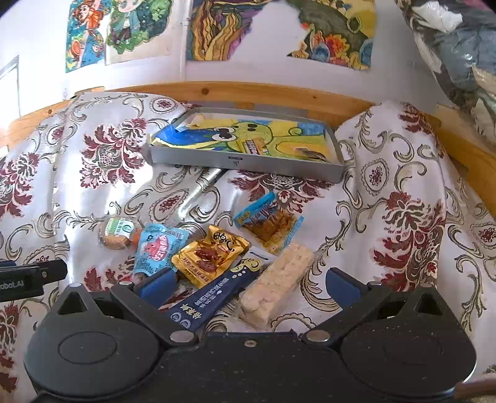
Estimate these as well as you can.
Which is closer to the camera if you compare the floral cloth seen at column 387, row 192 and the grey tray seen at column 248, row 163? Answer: floral cloth
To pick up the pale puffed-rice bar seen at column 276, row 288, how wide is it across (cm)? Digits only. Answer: 3.8
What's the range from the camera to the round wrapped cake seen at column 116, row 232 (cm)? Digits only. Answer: 29.8
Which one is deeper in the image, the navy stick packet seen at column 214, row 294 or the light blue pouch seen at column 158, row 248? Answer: light blue pouch
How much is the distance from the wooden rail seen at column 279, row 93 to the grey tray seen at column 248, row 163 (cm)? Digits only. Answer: 27.9
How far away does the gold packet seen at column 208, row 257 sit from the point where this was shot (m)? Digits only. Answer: 0.295
